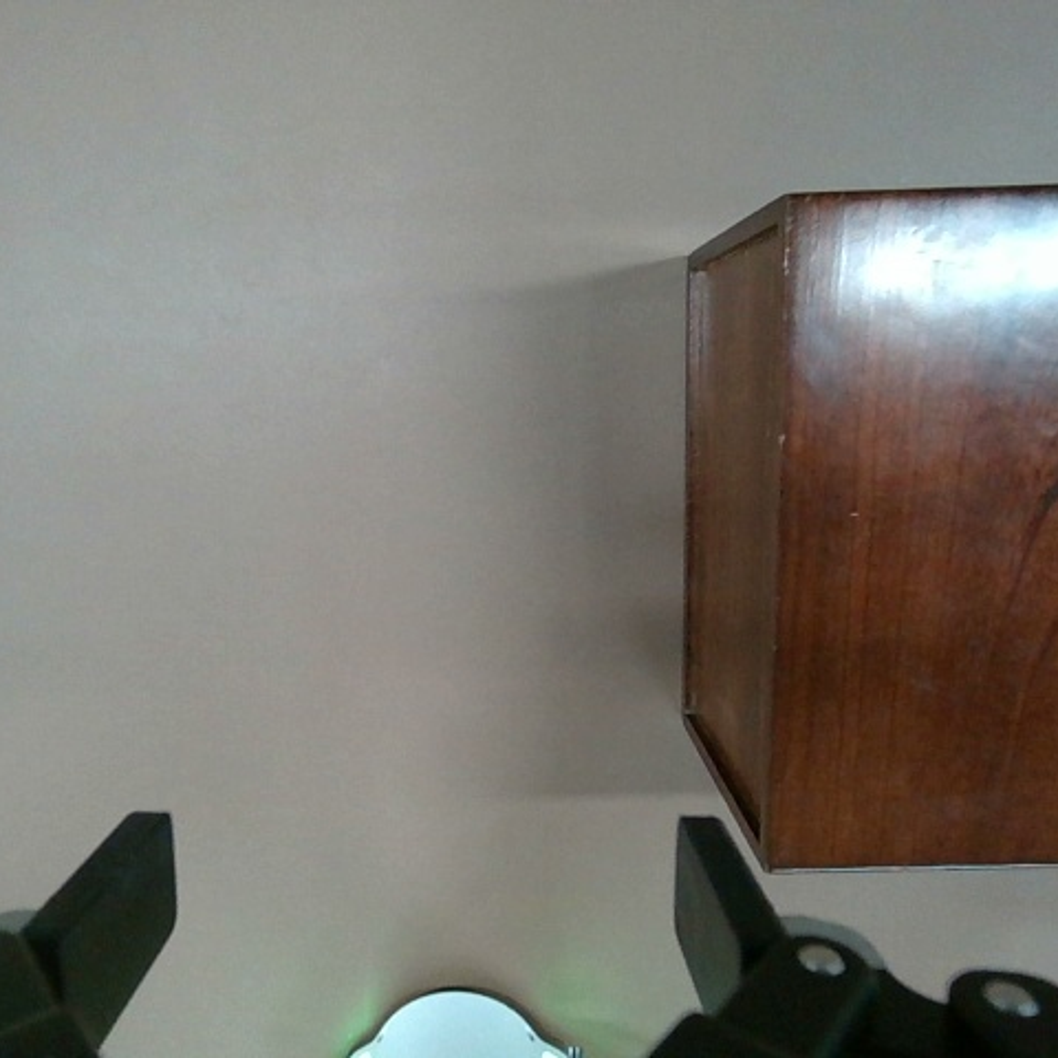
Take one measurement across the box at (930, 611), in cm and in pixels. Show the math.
True span ≈ 33.8 cm
Endpoints: (930, 192), (930, 865)
Span in the image = 865 - 192 = 673 px
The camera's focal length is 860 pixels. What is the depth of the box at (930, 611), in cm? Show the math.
Distance = focal length × true span / span in the image = 860 × 33.8 / 673 = 43.2 cm
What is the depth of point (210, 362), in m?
0.620
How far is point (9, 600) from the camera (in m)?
0.656
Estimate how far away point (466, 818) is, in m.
0.681
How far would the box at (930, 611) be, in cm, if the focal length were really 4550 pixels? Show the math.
Distance = focal length × true span / span in the image = 4550 × 33.8 / 673 = 228.5 cm
